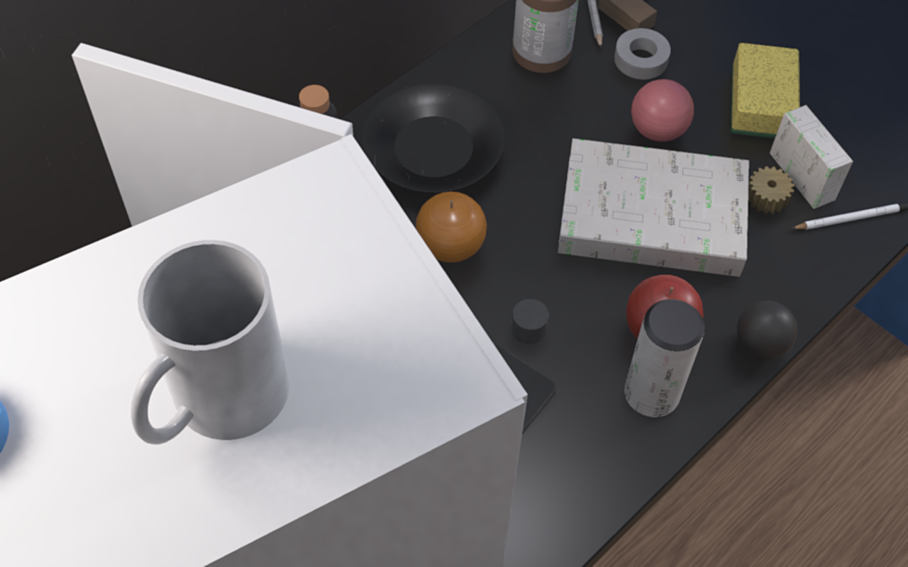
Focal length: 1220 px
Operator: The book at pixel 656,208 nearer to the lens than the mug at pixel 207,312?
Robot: no
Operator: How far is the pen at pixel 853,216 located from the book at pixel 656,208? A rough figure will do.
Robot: 0.2m
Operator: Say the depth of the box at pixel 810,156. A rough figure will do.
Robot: 1.3m
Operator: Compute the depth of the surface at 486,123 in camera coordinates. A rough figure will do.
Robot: 1.3m
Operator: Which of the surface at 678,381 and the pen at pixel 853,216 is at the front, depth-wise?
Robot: the surface at 678,381
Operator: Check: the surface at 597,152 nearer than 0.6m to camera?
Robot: no
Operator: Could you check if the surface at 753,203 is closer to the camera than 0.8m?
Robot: no
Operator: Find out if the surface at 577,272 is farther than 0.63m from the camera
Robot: yes
